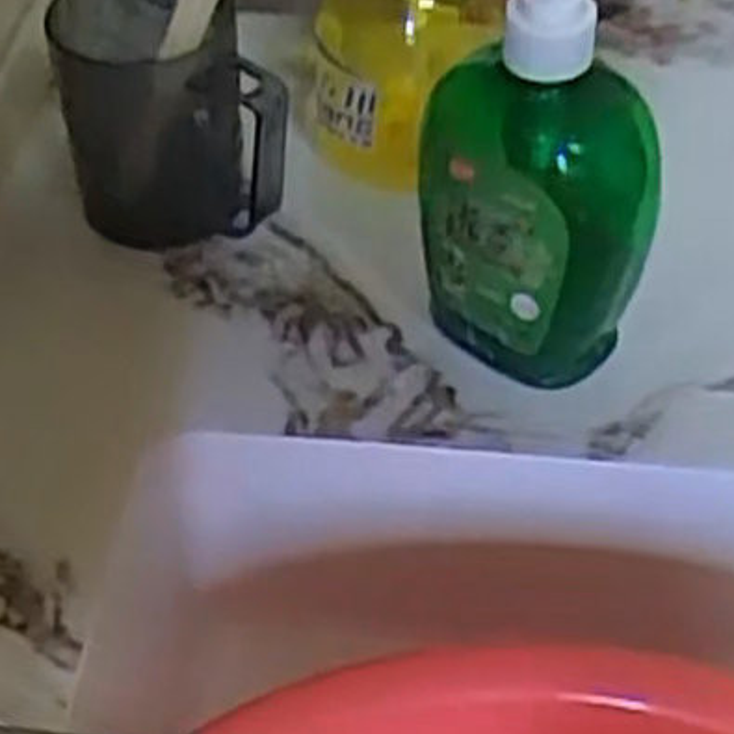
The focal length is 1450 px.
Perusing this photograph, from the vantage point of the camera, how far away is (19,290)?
2.028 ft

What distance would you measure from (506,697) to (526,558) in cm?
11.1

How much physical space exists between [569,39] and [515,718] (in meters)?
0.226

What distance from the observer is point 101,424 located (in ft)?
1.887

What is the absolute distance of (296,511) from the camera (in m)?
0.581

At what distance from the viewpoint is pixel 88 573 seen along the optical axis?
0.588 m

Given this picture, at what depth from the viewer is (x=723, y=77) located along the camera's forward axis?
728 millimetres

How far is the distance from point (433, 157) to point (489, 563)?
165 mm

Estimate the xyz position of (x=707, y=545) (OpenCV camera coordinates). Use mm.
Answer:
(133, 70, 575)

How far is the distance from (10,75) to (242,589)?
26.0 centimetres

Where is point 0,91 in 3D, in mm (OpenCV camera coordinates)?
(-169, -127, 666)

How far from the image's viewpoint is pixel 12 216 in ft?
2.173

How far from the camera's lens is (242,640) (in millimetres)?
603

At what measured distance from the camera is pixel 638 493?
567mm

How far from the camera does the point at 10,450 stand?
0.571 m

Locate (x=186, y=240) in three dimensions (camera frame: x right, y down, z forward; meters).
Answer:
(-0.081, -0.057, 0.654)

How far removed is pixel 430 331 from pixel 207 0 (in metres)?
0.167

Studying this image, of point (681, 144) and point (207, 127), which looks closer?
point (207, 127)

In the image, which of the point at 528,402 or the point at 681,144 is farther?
the point at 681,144

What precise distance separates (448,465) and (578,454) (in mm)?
50
